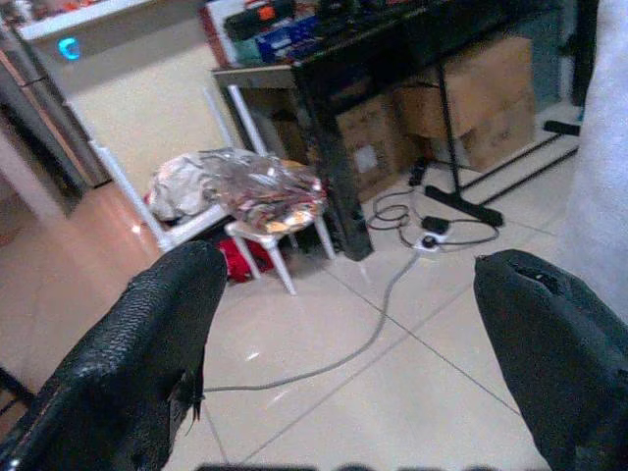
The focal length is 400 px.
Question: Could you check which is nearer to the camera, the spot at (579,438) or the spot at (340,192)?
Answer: the spot at (579,438)

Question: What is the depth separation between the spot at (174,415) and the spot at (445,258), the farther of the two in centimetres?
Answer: 114 centimetres

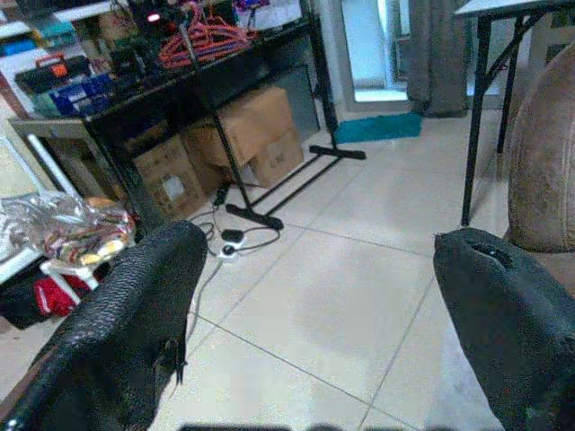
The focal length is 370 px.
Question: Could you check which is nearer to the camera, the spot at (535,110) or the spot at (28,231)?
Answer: the spot at (535,110)

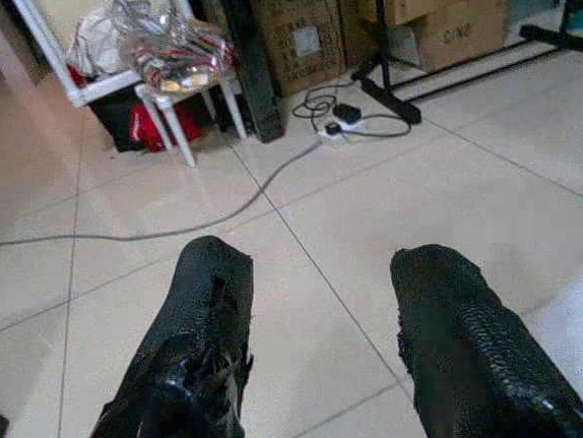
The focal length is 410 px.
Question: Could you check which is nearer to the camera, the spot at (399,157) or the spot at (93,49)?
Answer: the spot at (399,157)

